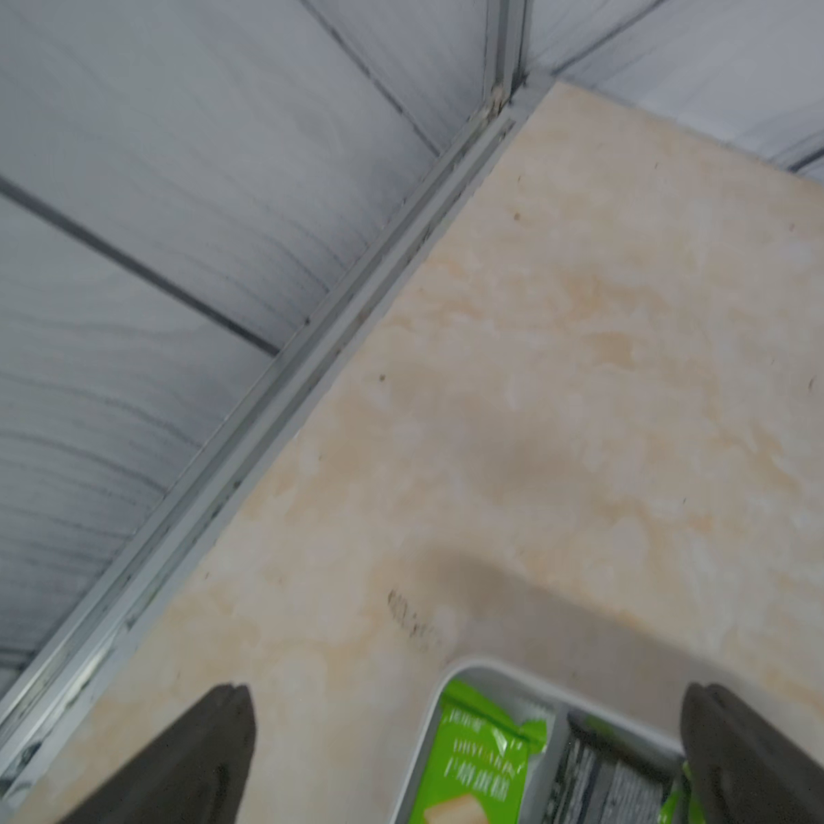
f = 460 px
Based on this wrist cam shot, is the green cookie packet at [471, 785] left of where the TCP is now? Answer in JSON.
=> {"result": false}
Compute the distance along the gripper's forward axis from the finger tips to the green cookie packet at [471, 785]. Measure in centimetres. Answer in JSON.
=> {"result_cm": 5.3}
